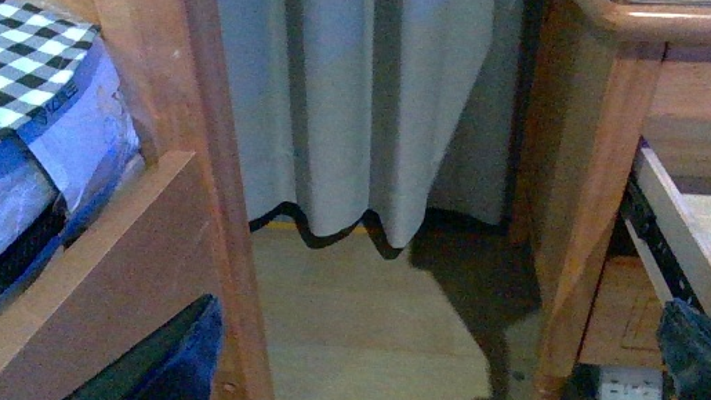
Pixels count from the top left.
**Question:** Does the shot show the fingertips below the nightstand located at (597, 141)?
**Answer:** yes

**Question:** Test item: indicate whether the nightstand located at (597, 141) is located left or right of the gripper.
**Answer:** right

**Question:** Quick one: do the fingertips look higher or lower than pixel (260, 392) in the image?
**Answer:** higher

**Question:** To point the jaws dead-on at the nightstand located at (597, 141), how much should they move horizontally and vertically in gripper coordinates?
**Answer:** right: 167 mm and down: 116 mm

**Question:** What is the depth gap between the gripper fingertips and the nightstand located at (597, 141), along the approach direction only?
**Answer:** 348 mm

